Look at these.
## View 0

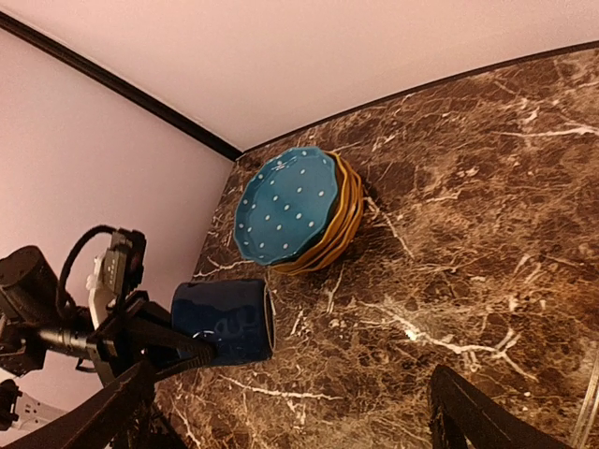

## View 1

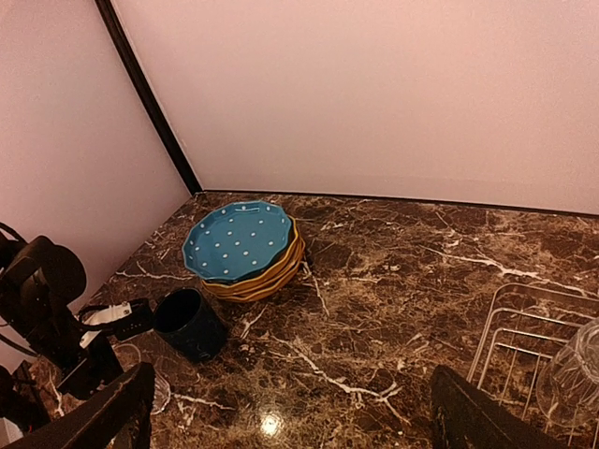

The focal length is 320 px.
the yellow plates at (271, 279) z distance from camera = 488 mm
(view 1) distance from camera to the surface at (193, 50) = 644 mm
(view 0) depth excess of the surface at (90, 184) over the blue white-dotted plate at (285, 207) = 189 mm
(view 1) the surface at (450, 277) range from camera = 419 mm
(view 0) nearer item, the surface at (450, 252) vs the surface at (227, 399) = the surface at (450, 252)
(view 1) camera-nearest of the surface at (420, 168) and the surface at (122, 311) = the surface at (122, 311)
